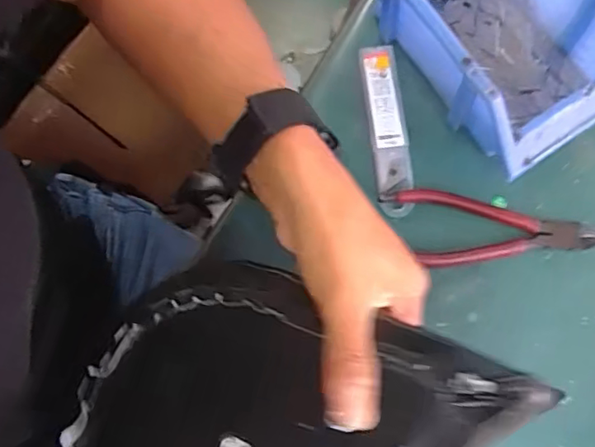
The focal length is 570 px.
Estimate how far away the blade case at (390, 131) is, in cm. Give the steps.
Edge pixels: (376, 46), (400, 217)
Real size ≈ 12.5 cm
Size in pixels = sqrt((400 - 376)^2 + (217 - 46)^2) = 173 px
Depth = focal length * real size / size in pixels = 570 * 12.5 / 173 = 41.2 cm
